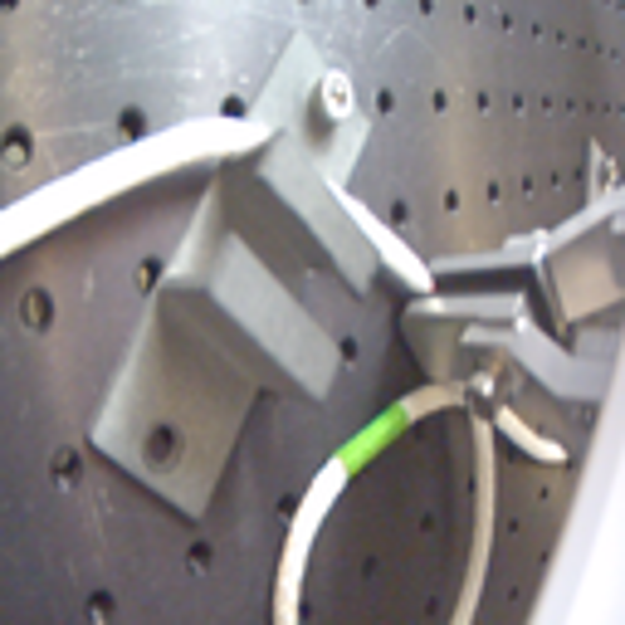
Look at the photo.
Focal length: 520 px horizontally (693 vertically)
| est. distance the grey L-shaped fixture near (x=251, y=300) to the point at (x=617, y=85) (metres) | 0.263 |
| est. distance the point at (x=256, y=466) to the point at (x=129, y=603) (metres) | 0.038 |
| est. distance the point at (x=290, y=192) to the point at (x=485, y=246) (metres) | 0.101 |
| est. distance the point at (x=290, y=324) to the point at (x=280, y=178) (metres) | 0.020 |
| range to the grey L-shaped fixture near (x=251, y=300) (metres) | 0.086 |
| range to the point at (x=485, y=246) (metres) | 0.170 |
| the point at (x=290, y=324) or the point at (x=256, y=466) nearer camera | point at (x=290, y=324) |
